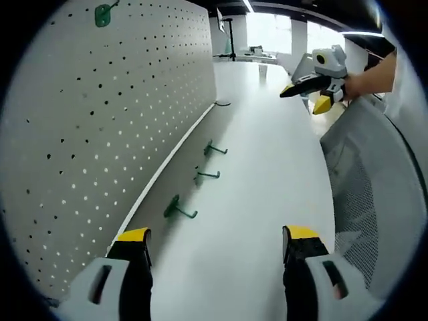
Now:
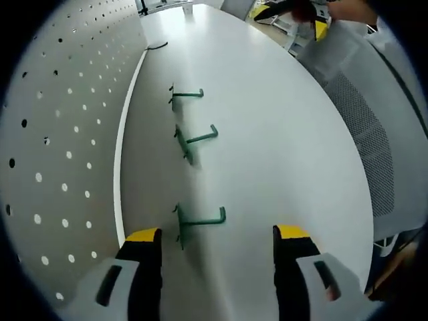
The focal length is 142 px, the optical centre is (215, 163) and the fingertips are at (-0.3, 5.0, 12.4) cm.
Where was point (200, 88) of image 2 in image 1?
[226, 148]
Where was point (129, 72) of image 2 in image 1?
[186, 123]
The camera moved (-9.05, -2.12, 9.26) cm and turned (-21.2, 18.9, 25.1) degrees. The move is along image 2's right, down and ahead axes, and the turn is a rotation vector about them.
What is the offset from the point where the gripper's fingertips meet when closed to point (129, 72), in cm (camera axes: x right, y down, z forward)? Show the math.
In image 1: (186, 123)
Lens distortion: too large to triangulate
Depth by eye ≈ 17.3 cm
Right of the camera ≈ -15.0 cm
Down from the camera ≈ -15.8 cm
Offset = (right, down, depth) - fingertips = (-15.0, -15.8, 17.3) - (-0.3, 5.0, 12.4) = (-14.7, -20.8, 4.9) cm
Would the fingertips close on that exact spot? no
